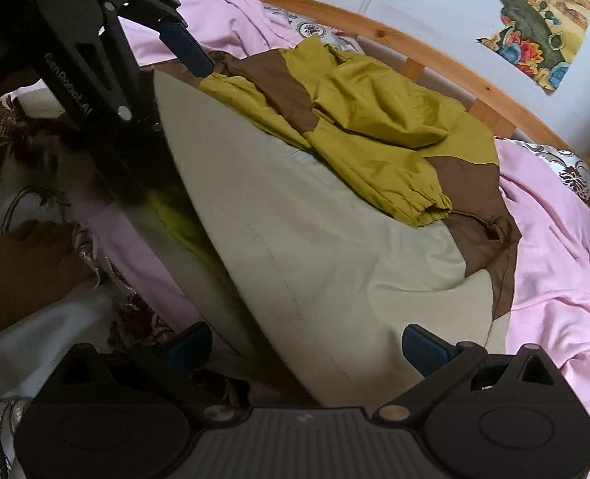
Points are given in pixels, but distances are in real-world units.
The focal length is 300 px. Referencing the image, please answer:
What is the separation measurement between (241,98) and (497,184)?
38.3 centimetres

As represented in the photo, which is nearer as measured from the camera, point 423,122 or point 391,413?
point 391,413

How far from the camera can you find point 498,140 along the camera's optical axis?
496mm

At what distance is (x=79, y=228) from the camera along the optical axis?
17.0 centimetres

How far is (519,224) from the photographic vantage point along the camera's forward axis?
33.3 cm

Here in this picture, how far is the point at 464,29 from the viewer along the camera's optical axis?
1.707 feet

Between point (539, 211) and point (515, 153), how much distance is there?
0.532ft

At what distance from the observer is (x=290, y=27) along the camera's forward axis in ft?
1.833

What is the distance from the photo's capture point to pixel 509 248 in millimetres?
259

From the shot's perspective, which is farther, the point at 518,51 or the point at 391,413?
the point at 518,51

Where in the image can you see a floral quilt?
(29, 200)

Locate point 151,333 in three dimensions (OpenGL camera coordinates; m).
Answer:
(-0.079, -0.051, -0.146)

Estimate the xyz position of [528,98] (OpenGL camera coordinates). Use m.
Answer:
(0.577, 0.366, -0.517)

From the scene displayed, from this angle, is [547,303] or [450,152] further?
[450,152]

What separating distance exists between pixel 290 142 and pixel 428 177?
164 mm

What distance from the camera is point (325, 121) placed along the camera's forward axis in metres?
0.384

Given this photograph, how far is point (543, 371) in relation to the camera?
5.8 cm

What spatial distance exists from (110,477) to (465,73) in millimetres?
783
